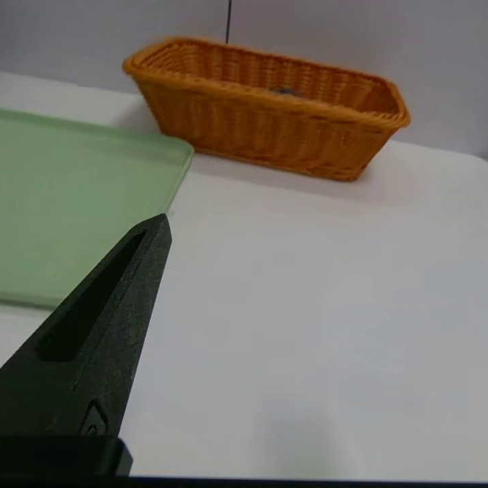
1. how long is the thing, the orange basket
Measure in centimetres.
25.8
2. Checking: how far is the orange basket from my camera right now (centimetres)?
43.8
